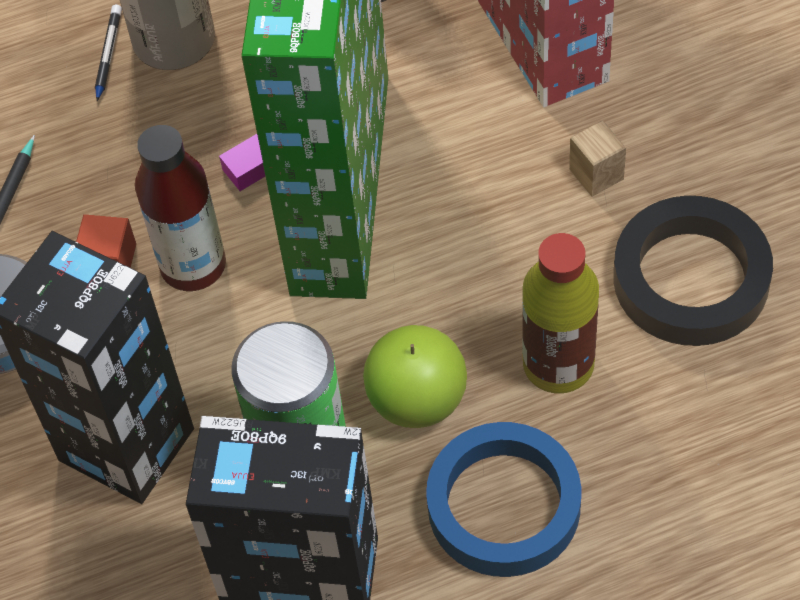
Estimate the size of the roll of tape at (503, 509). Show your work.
Physical size ≈ 10.6 cm
Opposite edges: (503, 422), (503, 576)
Apparent size = 576 - 422 = 154 px
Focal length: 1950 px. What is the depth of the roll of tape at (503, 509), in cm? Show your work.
Distance = focal length · physical size / apparent size = 1950 · 10.6 / 154 = 134.2 cm
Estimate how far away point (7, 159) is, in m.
1.484
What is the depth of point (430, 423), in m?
1.317
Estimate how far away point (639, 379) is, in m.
1.356
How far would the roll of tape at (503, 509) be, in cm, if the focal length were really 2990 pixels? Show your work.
Distance = focal length · physical size / apparent size = 2990 · 10.6 / 154 = 205.8 cm
